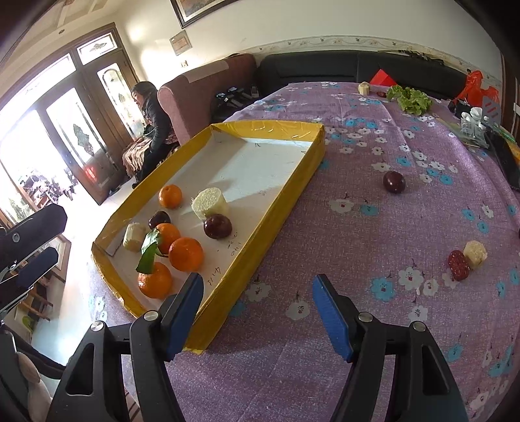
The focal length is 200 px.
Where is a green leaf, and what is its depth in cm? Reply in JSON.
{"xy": [145, 267], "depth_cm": 16.1}
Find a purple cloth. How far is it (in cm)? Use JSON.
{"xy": [271, 365], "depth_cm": 12.3}
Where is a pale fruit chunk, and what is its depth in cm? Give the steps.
Location: (210, 203)
Edges: (191, 206), (226, 202)
Span in pixels = sqrt((226 - 191)^2 + (206 - 202)^2) = 35 px
Real span ≈ 4.0 cm
Depth = focal length * real span / span in pixels = 200 * 4.0 / 35 = 22.9 cm
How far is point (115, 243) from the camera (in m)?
0.250
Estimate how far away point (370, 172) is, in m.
0.225
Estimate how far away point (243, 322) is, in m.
0.151
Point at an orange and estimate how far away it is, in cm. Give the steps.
Location: (187, 254)
Edges: (182, 271), (190, 237)
Span in pixels = sqrt((190 - 182)^2 + (271 - 237)^2) = 35 px
Real span ≈ 3.4 cm
Depth = focal length * real span / span in pixels = 200 * 3.4 / 35 = 19.4 cm
